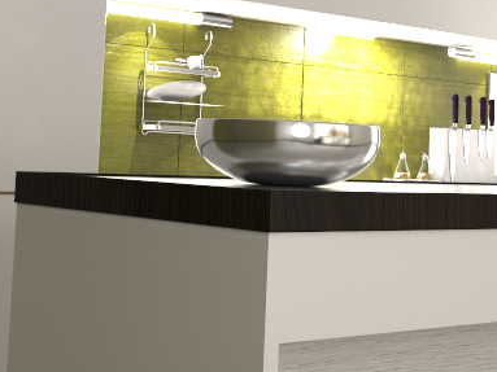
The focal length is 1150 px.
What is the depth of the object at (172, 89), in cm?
353.1
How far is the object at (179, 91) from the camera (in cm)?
352.9
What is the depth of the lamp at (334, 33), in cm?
412.6
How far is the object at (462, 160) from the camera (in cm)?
437.3
